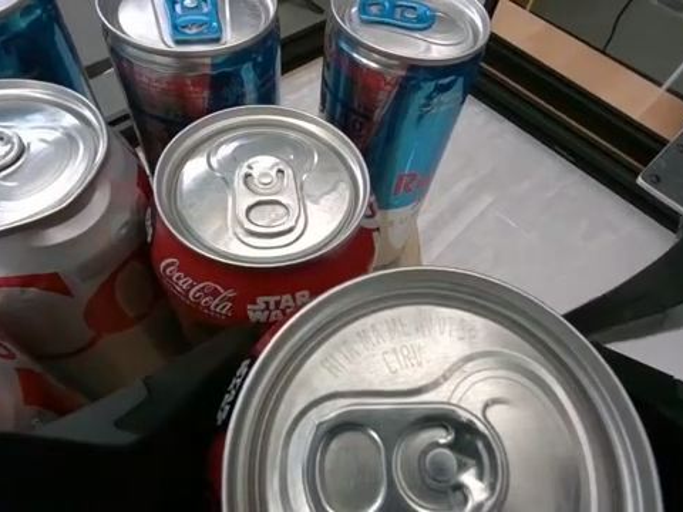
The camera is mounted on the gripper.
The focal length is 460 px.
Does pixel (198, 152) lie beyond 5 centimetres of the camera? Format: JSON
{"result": true}

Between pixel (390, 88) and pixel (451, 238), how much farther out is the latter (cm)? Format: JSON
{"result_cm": 17.5}

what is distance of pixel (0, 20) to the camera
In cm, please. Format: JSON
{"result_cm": 12.2}

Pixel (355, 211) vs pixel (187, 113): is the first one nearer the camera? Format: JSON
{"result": true}

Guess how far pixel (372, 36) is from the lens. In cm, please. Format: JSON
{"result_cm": 13.7}

